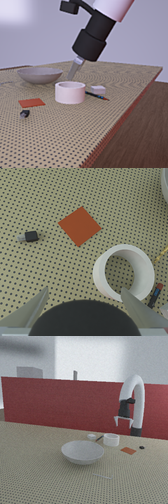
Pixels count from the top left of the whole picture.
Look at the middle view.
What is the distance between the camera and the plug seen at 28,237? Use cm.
It's about 23.7 cm away.

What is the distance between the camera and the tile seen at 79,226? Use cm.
It's about 26.7 cm away.

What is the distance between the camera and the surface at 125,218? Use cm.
It's about 28.8 cm away.

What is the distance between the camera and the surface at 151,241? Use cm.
It's about 28.4 cm away.

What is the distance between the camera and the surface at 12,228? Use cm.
It's about 24.9 cm away.

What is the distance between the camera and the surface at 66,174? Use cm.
It's about 29.5 cm away.

